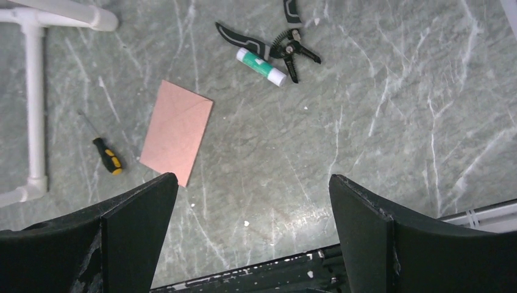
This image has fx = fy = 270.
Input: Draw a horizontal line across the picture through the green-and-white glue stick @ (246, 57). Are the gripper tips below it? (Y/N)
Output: Y
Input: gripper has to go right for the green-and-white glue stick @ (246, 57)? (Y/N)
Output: N
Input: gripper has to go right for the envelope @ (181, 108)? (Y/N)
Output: N
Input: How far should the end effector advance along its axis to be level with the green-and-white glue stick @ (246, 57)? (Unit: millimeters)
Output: 273 mm
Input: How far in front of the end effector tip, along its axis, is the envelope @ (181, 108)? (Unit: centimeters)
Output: 26.3 cm
